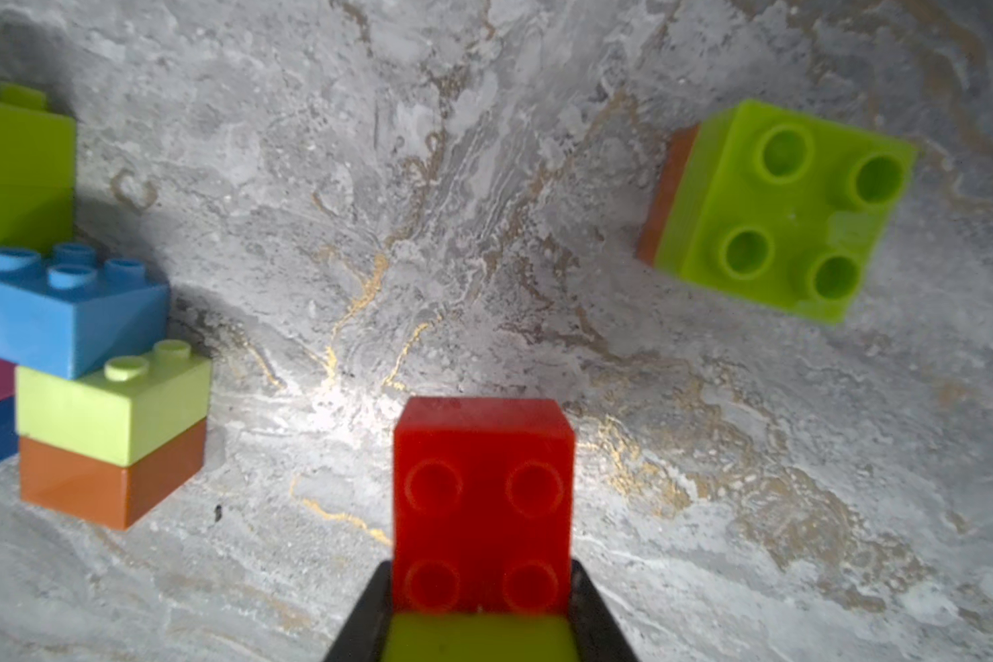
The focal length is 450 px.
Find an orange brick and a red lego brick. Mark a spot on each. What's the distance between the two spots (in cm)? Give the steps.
Orange brick: at (107, 494), depth ≈ 12.0 cm
Red lego brick: at (483, 452), depth ≈ 7.6 cm
Offset in the image plane ≈ 10.2 cm
Depth offset = 12.0 − 7.6 = 4.4 cm
Total distance = √(offset in the image plane² + depth offset²) = √(10.2² + 4.4²) = 11.1 cm
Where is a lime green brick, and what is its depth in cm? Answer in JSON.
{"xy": [107, 415], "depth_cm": 11.4}
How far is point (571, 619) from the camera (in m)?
0.08
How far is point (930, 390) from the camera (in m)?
0.12
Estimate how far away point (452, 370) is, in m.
0.14
